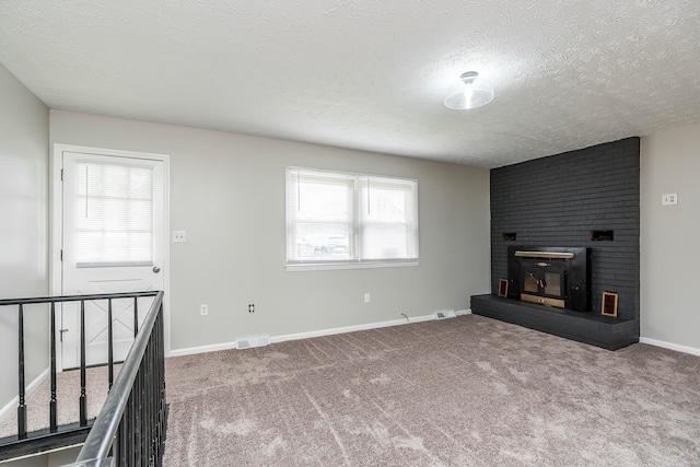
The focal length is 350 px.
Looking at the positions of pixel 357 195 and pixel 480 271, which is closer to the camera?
pixel 357 195

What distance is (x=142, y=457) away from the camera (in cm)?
130

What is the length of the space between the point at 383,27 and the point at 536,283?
14.1 feet

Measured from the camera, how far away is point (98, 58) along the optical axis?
2.27 m

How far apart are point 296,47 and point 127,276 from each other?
271cm

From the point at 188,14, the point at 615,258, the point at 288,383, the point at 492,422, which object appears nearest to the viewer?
the point at 188,14

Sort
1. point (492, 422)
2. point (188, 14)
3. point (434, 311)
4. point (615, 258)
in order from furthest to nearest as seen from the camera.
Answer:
1. point (434, 311)
2. point (615, 258)
3. point (492, 422)
4. point (188, 14)

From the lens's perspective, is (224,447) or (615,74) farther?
(615,74)

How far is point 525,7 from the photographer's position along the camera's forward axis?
5.86 ft

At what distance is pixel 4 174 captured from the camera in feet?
7.81

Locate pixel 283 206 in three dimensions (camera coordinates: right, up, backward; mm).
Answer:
(-787, 325, -4133)

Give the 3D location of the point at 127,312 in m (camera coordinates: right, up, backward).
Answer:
(-2.17, -0.77, -3.38)

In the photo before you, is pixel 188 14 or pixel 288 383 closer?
pixel 188 14

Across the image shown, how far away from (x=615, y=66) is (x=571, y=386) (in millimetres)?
2405

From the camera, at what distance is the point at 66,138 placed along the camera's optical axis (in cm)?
318

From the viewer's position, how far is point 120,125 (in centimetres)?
339

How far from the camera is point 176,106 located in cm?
308

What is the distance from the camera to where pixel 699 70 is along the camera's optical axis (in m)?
2.41

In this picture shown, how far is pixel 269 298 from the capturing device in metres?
4.04

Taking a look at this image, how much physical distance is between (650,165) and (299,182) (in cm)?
406

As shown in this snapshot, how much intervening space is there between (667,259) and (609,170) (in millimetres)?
1186

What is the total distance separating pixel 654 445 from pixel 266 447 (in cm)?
223

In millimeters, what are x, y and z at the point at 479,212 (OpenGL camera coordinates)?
(2130, 342, -5707)
